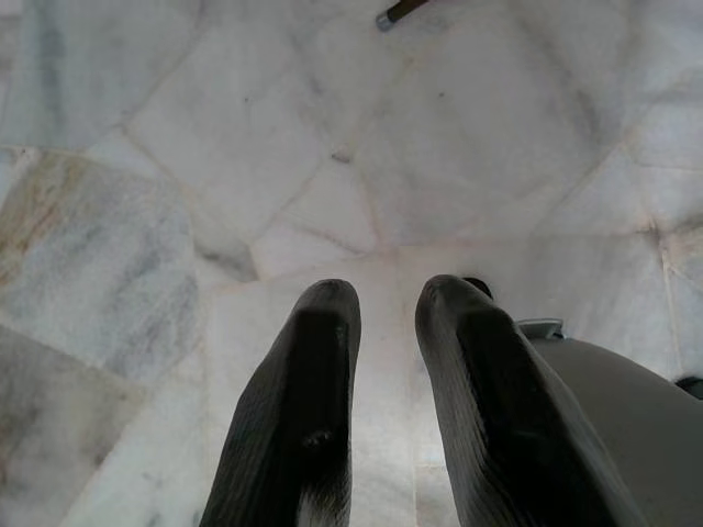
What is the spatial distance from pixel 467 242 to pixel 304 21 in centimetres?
44.9

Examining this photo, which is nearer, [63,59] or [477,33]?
[477,33]

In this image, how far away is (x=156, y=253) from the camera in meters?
0.741

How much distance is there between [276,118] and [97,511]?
0.705 metres

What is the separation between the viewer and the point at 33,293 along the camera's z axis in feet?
2.538

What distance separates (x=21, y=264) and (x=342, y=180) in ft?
1.932

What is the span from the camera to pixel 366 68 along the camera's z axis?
0.707m

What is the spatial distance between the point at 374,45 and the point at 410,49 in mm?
59

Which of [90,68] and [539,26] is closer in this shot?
[539,26]

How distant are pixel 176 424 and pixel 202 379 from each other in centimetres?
8.5

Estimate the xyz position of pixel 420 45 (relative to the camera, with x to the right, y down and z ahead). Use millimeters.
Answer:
(101, -341, 696)

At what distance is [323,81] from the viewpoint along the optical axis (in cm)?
71.7

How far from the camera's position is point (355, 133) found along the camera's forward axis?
0.701 metres

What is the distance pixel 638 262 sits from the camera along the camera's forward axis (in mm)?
628

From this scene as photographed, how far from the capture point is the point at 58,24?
84.4 cm

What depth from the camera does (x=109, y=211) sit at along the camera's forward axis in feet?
2.508

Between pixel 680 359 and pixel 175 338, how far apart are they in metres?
0.748

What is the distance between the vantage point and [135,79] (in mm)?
796

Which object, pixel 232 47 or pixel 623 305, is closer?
pixel 623 305

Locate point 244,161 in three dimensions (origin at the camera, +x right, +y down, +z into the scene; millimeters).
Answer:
(-181, -165, 728)

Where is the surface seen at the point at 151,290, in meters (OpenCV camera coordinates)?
(-0.337, 0.045, 0.737)
